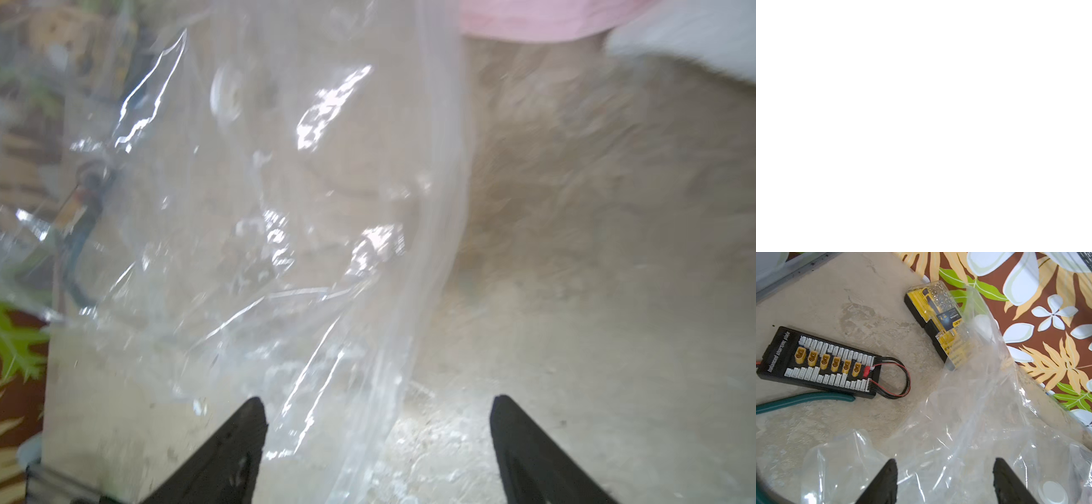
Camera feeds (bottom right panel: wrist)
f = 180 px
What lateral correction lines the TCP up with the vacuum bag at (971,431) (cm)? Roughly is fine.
right: 5 centimeters

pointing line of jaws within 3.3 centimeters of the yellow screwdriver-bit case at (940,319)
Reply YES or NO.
YES

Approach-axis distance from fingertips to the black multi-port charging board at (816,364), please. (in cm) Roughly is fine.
16 centimeters

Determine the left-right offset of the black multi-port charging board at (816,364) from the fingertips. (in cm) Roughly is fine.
left: 18 centimeters

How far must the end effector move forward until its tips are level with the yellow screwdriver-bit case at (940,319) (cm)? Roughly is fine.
32 centimeters

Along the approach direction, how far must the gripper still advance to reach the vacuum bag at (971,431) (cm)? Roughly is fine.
22 centimeters

